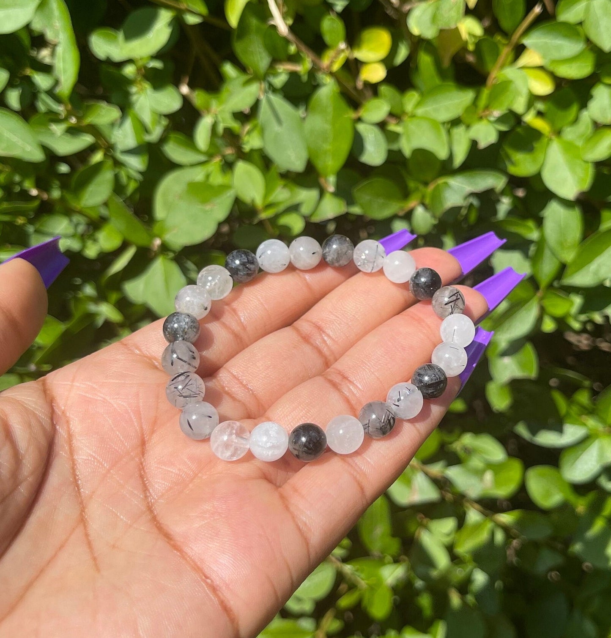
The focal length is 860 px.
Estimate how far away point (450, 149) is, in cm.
17.9
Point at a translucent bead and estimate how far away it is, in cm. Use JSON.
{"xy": [229, 440], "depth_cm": 17.4}
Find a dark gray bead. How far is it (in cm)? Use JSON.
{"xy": [307, 441], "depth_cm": 17.2}
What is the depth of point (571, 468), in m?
0.187
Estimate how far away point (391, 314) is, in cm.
19.9
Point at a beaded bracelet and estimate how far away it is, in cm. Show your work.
Location: (340, 426)
Endpoints: (169, 373), (470, 319)
Span in pixels = sqrt((470 - 169)^2 + (373 - 319)^2) = 306 px
True span: about 6.5 cm
Distance = focal length * true span / span in pixels = 860 * 6.5 / 306 = 18.3 cm
